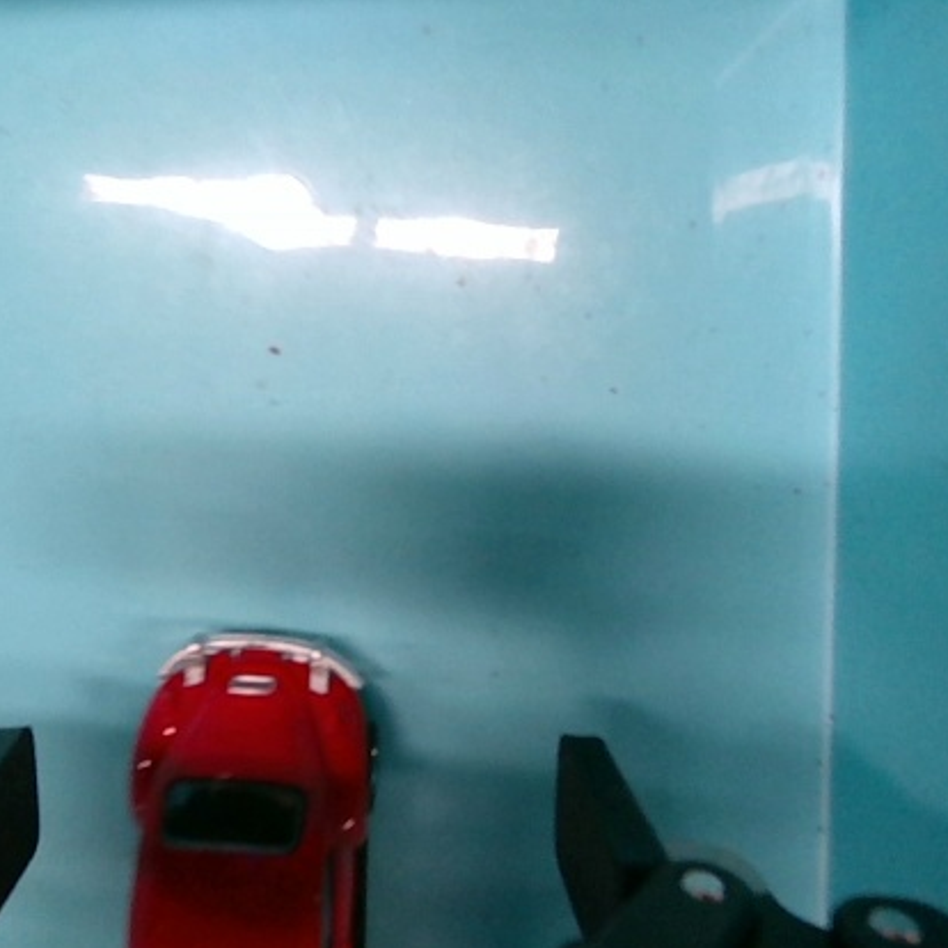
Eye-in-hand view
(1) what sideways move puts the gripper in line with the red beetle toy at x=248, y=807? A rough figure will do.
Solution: Left: 1 centimeter
